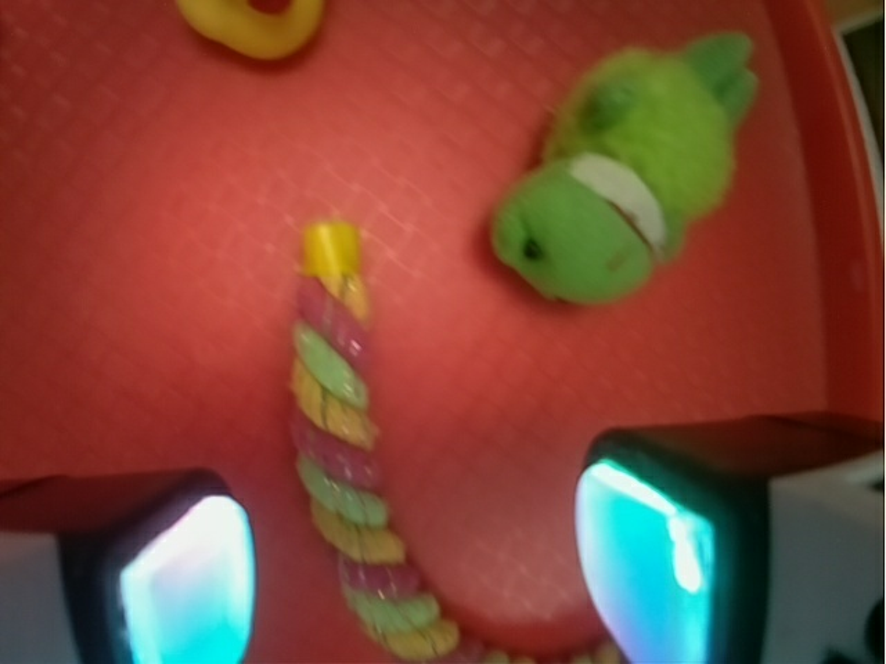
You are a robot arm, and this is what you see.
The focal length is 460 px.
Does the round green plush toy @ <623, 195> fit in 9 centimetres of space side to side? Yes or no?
yes

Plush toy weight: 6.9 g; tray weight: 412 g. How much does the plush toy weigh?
6.9 g

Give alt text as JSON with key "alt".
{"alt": "A green plush toy and a twisted multicoloured rope-like item on a red surface, seen between two gripper fingers"}

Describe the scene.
A camera looks down on a red, textured tray-like surface holding a green plush toy with a white band and a twisted multicoloured item with a yellow end. Part of a yellow curved object shows at the top edge. Two gripper fingers with glowing bluish pads reach in from the lower left and right.

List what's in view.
Green plush toy, twisted multicoloured rope-like item, yellow curved object, red tray, two gripper fingers

